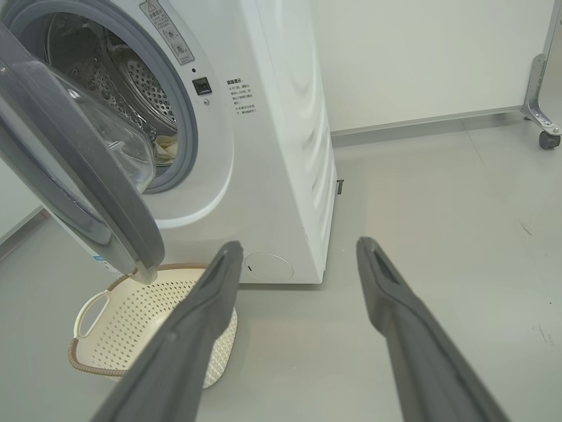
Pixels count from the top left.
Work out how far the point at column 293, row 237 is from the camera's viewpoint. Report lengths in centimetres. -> approx. 53 cm
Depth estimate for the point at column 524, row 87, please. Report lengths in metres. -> approx. 0.83 m
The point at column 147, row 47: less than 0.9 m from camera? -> yes
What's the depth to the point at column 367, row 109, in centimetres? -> approx. 95 cm
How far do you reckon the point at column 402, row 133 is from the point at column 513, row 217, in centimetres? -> approx. 54 cm
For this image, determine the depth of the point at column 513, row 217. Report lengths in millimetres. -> approx. 634 mm
